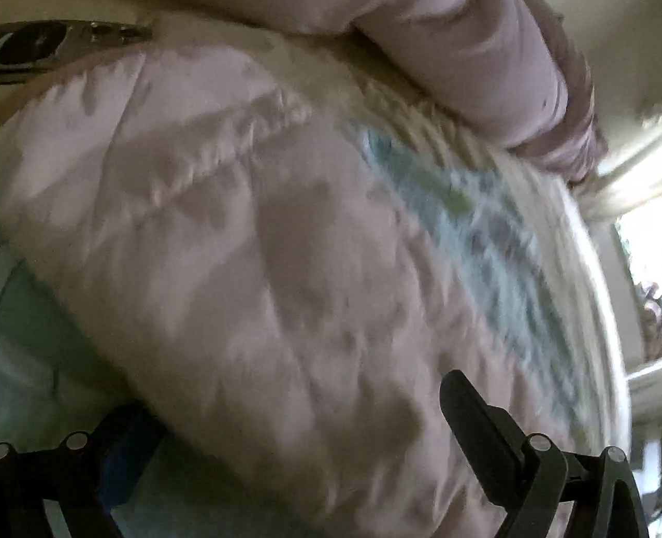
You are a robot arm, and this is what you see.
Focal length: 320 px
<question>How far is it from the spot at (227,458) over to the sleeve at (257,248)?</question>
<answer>6.3 cm</answer>
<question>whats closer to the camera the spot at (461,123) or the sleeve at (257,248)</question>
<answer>The sleeve at (257,248)</answer>
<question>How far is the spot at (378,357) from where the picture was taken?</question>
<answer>10.7 cm</answer>
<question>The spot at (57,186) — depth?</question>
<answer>6.4 cm</answer>
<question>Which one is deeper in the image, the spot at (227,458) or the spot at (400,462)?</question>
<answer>The spot at (400,462)</answer>
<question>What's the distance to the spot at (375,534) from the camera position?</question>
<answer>8.3 cm</answer>
